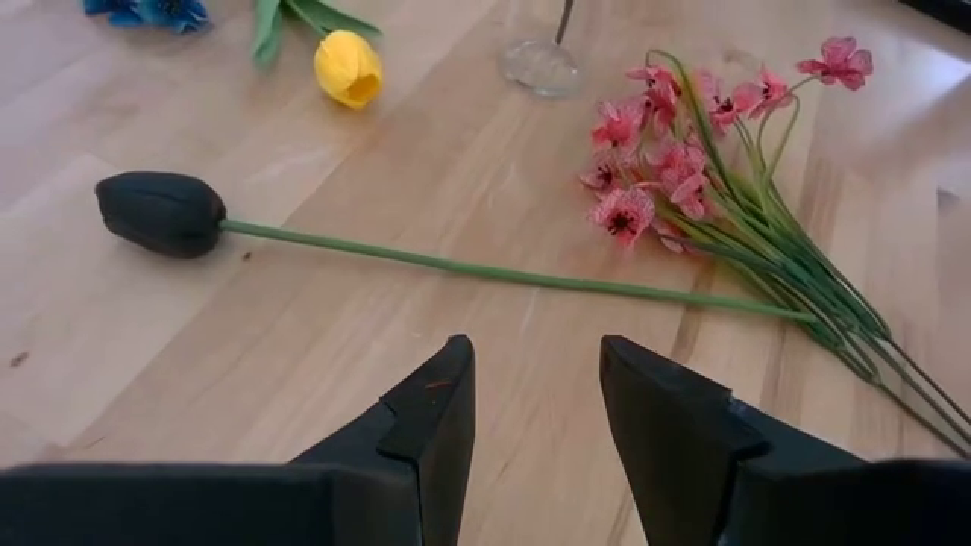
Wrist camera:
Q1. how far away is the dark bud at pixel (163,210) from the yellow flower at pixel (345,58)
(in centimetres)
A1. 11.2cm

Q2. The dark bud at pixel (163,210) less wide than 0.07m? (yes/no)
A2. yes

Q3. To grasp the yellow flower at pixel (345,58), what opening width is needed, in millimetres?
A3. 39mm

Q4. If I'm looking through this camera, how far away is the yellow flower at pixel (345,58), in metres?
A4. 0.242m

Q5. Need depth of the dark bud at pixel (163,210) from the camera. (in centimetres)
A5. 19.0cm

